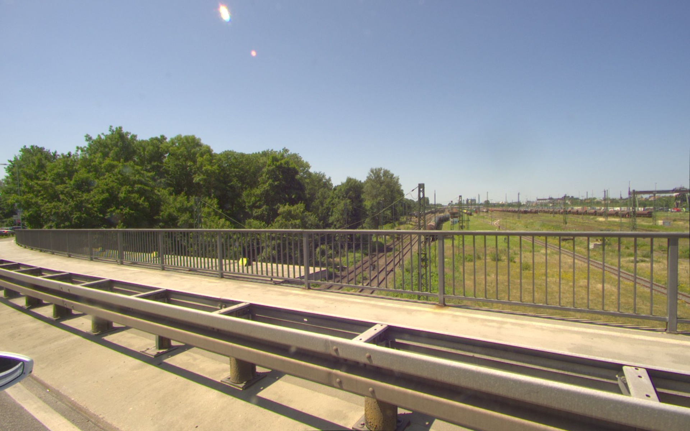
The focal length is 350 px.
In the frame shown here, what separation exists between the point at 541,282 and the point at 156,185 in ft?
178

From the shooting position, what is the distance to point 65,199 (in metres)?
40.2

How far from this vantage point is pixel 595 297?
3609 cm

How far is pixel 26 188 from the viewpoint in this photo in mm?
45090

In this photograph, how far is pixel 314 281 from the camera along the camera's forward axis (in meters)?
7.29

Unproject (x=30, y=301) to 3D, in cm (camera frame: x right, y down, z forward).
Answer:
(-523, 126, 584)

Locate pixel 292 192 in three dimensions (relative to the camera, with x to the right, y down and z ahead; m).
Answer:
(-10.41, -5.59, 69.51)

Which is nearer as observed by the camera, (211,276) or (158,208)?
(211,276)

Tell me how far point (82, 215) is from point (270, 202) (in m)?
34.8

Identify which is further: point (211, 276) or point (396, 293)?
point (396, 293)

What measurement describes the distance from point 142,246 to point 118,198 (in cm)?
4065

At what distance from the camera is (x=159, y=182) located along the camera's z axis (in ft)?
196

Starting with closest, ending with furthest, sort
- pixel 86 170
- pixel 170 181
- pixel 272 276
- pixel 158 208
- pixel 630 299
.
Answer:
pixel 272 276 < pixel 630 299 < pixel 86 170 < pixel 158 208 < pixel 170 181

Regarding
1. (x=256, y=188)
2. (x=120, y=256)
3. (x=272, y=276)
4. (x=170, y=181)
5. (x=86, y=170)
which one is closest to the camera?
(x=272, y=276)

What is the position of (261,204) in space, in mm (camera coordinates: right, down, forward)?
(-16178, -3201, 67624)

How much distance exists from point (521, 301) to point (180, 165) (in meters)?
56.2

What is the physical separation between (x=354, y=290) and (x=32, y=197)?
125 ft

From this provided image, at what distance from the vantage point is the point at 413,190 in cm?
2337

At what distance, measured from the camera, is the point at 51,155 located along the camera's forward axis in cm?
5461

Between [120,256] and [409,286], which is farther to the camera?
[409,286]

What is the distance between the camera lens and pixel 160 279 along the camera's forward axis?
7.58 m

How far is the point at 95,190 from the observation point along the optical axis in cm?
4065

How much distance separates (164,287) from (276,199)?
61.5 m
